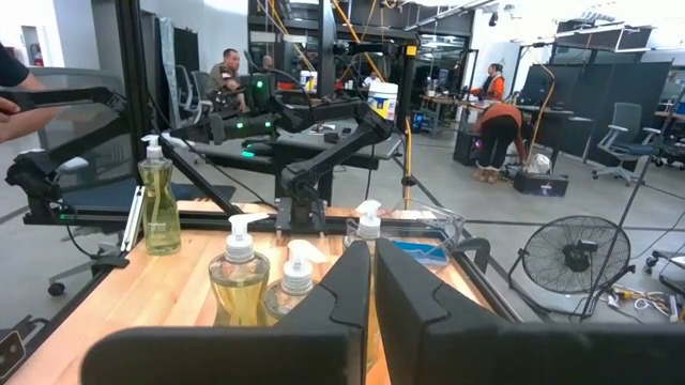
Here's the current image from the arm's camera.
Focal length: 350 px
viewer distance to the surface at column 243, row 29 = 5.66 metres
Euclidean the surface at column 336, row 58–the surface at column 649, row 64 = 5.47 metres
depth reading for the surface at column 336, row 58 = 1.41 metres
camera-to-surface at column 649, row 64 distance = 4.67 metres
depth to the surface at column 181, row 105 = 5.41 metres
